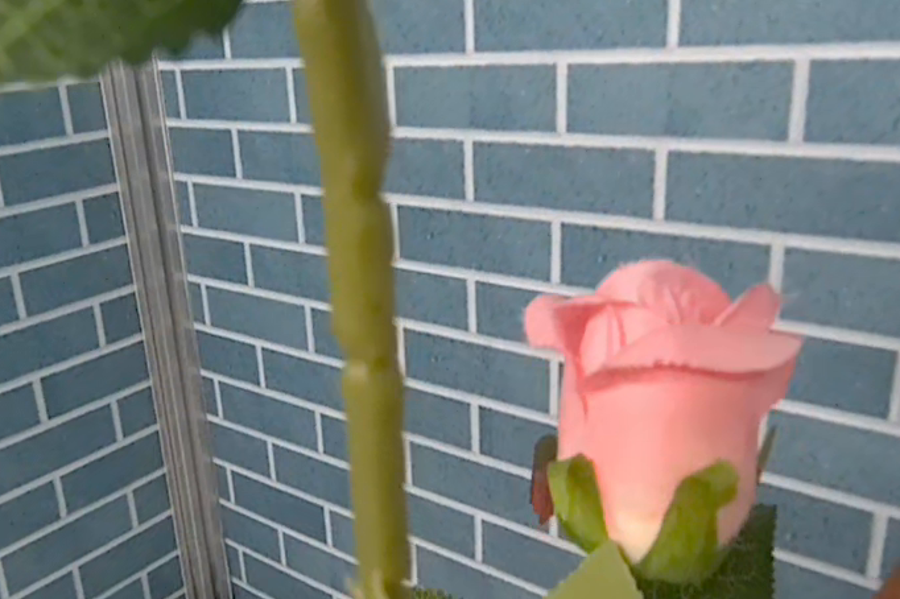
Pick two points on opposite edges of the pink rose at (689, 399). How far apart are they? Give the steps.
Real size ≈ 4.5 cm
Endpoints: (560, 435), (792, 372)
Apparent size = √((792 − 560)² + (435 − 372)²) = 240 px
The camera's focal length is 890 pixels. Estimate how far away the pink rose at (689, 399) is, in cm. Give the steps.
Distance from the camera = focal length × real size / apparent size = 890 × 4.5 / 240 = 16.7 cm
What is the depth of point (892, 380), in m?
0.430
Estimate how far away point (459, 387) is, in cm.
61.0
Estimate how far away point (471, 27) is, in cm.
51.9
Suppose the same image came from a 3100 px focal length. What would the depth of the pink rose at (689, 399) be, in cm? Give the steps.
Distance from the camera = focal length × real size / apparent size = 3100 × 4.5 / 240 = 58.1 cm
